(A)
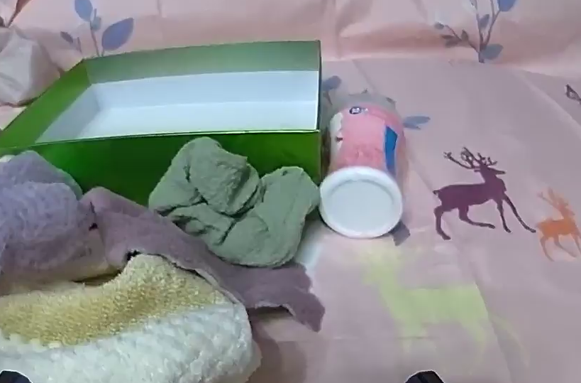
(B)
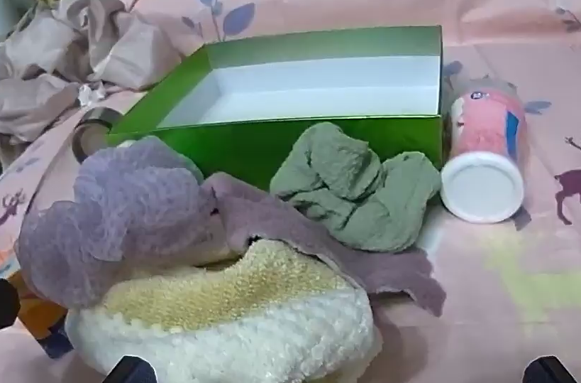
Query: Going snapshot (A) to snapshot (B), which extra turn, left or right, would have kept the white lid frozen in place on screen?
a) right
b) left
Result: a)
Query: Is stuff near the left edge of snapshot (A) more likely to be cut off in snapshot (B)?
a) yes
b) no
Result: b)
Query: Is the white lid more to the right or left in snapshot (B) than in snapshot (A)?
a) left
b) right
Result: b)
